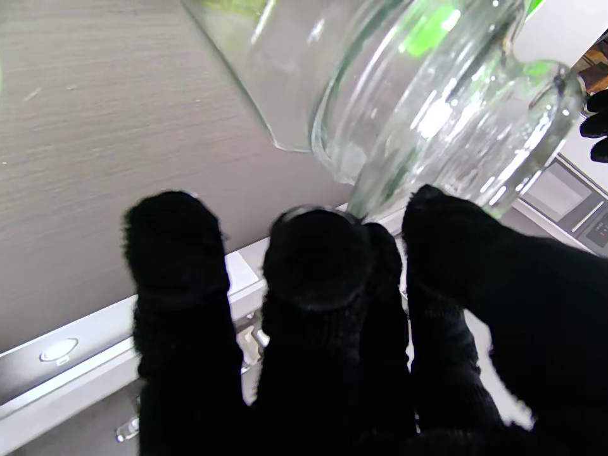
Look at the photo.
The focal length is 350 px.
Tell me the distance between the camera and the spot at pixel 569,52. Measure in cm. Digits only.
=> 61.2
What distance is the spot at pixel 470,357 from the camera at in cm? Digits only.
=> 11.4
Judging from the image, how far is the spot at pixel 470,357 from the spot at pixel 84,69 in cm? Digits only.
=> 23.6
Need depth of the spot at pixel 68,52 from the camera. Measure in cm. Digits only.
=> 19.2
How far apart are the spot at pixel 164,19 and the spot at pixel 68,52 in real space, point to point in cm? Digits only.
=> 5.1
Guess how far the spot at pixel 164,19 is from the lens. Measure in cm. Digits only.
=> 20.1
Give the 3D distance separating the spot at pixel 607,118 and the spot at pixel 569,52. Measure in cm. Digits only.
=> 55.8
